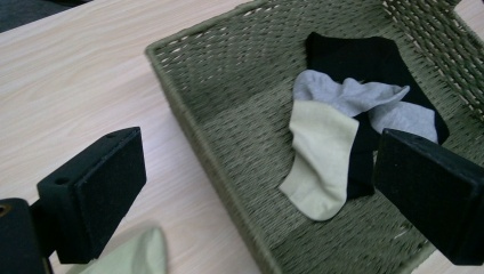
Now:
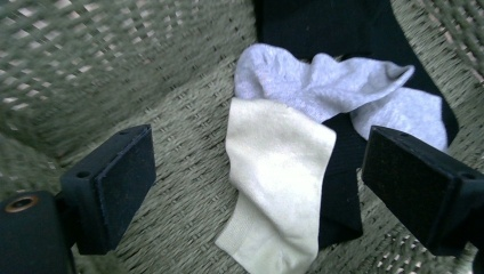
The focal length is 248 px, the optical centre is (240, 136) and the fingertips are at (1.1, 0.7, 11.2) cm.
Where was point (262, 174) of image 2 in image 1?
[312, 145]
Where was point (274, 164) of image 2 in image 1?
[319, 140]
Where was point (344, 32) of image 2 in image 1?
[365, 65]
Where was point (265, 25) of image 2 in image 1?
[313, 59]
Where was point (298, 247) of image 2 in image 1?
[333, 194]
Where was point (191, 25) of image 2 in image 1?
[267, 57]
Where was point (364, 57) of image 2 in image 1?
[379, 82]
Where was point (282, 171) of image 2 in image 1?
[324, 145]
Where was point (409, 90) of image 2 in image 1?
[410, 104]
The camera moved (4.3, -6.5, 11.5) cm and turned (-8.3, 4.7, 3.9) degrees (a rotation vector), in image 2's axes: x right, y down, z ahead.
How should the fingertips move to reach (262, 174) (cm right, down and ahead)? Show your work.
Same point in image 1: (312, 145)
Lens distortion: small
With the camera's turn undone = (312, 145) rotated by (8.3, -4.7, -3.9) degrees = (290, 105)
Shift in y = 105 - 174 = -69 px
Pixels from centre = 105 - 136 = -31 px
Depth = (focal length * move down - pixels from centre * move ahead) / shift = (248 * (-6.5) - (-31) * 11.5) / (-69) = (-1612 - (-356.5)) / (-69) = -1255.5 / (-69) = 18.2 cm
Right of the camera = (x - centre x) * depth / focal length = (262 - 240) * 18.2 / 248 = 1.6 cm
Down from the camera = (y - centre y) * depth / focal length = (174 - 136) * 18.2 / 248 = 2.8 cm
Offset = (right, down, depth) - fingertips = (1.6, 2.8, 18.2) - (1.1, 0.7, 11.2) = (0.5, 2.1, 7.0) cm
Is that point where the fingertips would close? no
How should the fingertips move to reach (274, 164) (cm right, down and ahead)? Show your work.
Same point in image 1: (319, 140)
Lens distortion: small
With the camera's turn undone = (319, 140) rotated by (8.3, -4.7, -3.9) degrees = (297, 100)
Shift in y = 100 - 164 = -64 px
Pixels from centre = 100 - 136 = -36 px
Depth = (focal length * move down - pixels from centre * move ahead) / shift = (248 * (-6.5) - (-36) * 11.5) / (-64) = (-1612 - (-414)) / (-64) = -1198 / (-64) = 18.7 cm
Right of the camera = (x - centre x) * depth / focal length = (274 - 240) * 18.7 / 248 = 2.6 cm
Down from the camera = (y - centre y) * depth / focal length = (164 - 136) * 18.7 / 248 = 2.1 cm
Offset = (right, down, depth) - fingertips = (2.6, 2.1, 18.7) - (1.1, 0.7, 11.2) = (1.5, 1.4, 7.5) cm
Is that point where the fingertips would close? no
